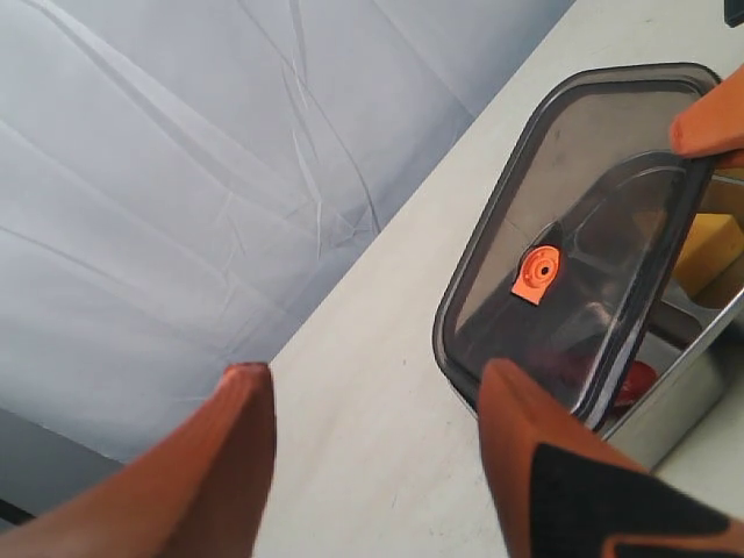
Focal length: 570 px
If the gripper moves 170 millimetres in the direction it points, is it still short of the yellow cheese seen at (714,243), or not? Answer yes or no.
Yes

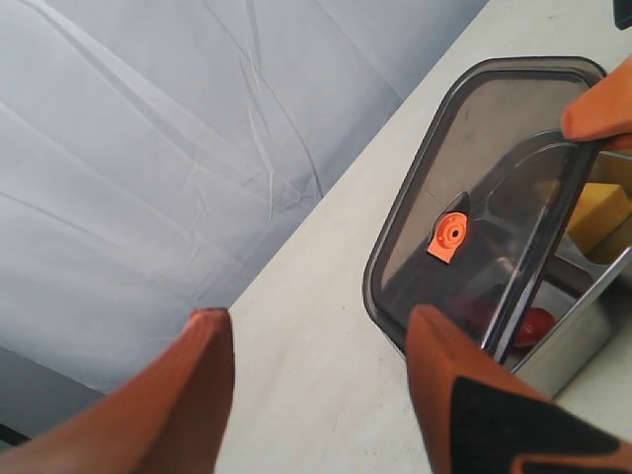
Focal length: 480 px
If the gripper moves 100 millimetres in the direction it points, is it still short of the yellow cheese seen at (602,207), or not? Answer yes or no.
Yes

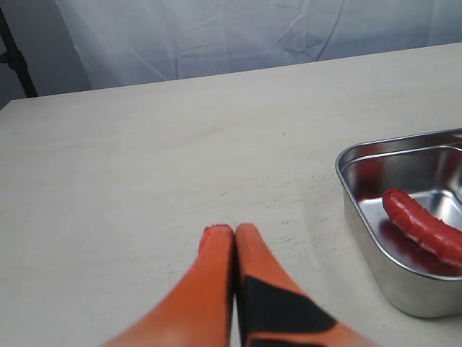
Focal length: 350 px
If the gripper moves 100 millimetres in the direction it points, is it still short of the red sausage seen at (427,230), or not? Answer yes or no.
Yes

